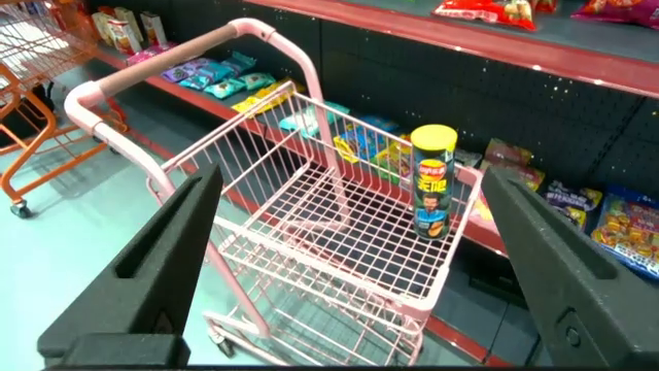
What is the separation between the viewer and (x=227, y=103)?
1206 millimetres

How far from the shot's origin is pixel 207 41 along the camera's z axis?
2.129ft

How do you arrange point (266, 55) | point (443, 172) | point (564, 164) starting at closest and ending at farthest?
point (443, 172) → point (564, 164) → point (266, 55)

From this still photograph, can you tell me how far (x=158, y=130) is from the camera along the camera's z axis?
2.041 m

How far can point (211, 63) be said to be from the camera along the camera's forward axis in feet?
4.582

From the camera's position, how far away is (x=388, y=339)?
3.450ft

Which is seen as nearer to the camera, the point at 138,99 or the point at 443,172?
the point at 443,172

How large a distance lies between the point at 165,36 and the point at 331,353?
63.77 inches

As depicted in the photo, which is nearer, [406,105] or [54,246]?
[406,105]

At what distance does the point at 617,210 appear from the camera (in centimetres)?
75.2

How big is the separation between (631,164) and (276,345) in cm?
107.2

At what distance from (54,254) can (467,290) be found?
163.7cm

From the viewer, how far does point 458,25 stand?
22.85 inches

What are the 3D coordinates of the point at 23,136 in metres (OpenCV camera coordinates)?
(-1.697, -0.288, 1.917)

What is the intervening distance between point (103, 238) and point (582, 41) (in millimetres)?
1705

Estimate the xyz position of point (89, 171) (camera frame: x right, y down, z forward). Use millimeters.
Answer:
(-1215, -84, 1752)

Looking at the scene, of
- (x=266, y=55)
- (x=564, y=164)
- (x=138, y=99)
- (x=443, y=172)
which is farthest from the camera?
(x=138, y=99)

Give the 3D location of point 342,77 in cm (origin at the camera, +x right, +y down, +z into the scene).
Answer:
(6.0, -37.0, 114.2)

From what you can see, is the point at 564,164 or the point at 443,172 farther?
the point at 564,164

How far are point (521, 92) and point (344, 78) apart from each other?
53.8 cm

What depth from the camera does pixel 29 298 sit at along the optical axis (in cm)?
129.1

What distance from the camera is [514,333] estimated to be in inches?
39.29

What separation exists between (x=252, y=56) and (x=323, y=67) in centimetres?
38.9
